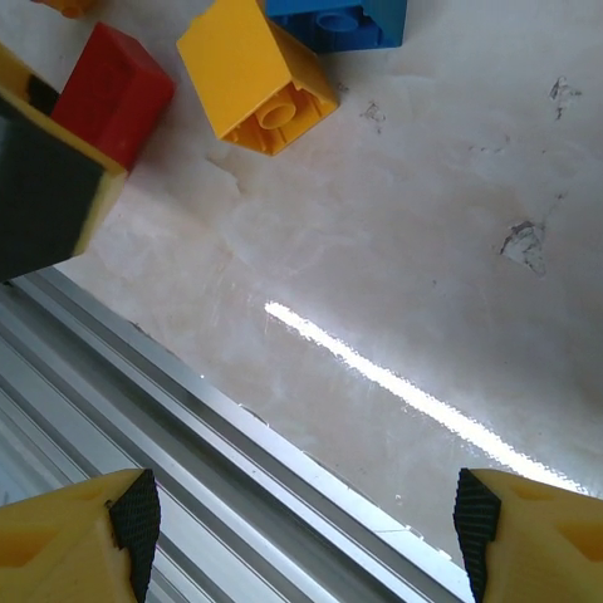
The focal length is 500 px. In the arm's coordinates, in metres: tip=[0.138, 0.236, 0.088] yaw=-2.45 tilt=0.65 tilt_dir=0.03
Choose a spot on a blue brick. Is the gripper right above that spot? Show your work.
Blue brick: pixel (332, 25)
Spot straight below the gripper: (432, 399)
Error right in the image ≈ -0.024 m
Error up in the image ≈ 0.116 m
Image right, in the arm's axes = (cos(yaw), sin(yaw)) = (cos(-2.45), sin(-2.45)) = (-0.770, -0.638)
Image up, in the arm's axes = (-sin(yaw), cos(yaw)) = (0.638, -0.770)
Move = error right × image right + error up × image up = -0.024 × (-0.770, -0.638) + 0.116 × (0.638, -0.770) = (0.092, -0.074) m
Goal = tip + move = (0.138, 0.236) + (0.092, -0.074) = (0.230, 0.162) m
Distance to move = √(0.092² + (-0.074)²) = 0.118 m
Lined up (within 0.02 m)? 0.118 ≥ 0.02, so no
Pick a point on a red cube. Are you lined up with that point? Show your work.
Red cube: pixel (117, 94)
Spot straight below the gripper: (432, 399)
Error right in the image ≈ -0.116 m
Error up in the image ≈ 0.111 m
Image right, in the arm's axes = (cos(yaw), sin(yaw)) = (cos(-2.45), sin(-2.45)) = (-0.770, -0.638)
Image up, in the arm's axes = (-sin(yaw), cos(yaw)) = (0.638, -0.770)
Move = error right × image right + error up × image up = -0.116 × (-0.770, -0.638) + 0.111 × (0.638, -0.770) = (0.160, -0.011) m
Goal = tip + move = (0.138, 0.236) + (0.160, -0.011) = (0.298, 0.225) m
Distance to move = √(0.160² + (-0.011)²) = 0.160 m
Lined up (within 0.02 m)? 0.160 ≥ 0.02, so no
